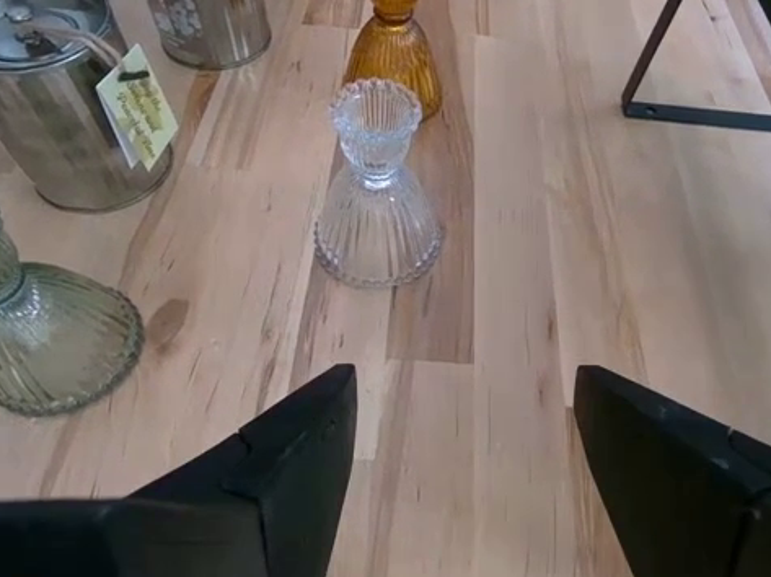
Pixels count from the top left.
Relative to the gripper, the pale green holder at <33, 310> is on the left.
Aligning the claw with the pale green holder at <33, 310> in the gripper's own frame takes 16.8cm left and 2.4cm down.
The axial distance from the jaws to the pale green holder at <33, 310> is 9.9cm.
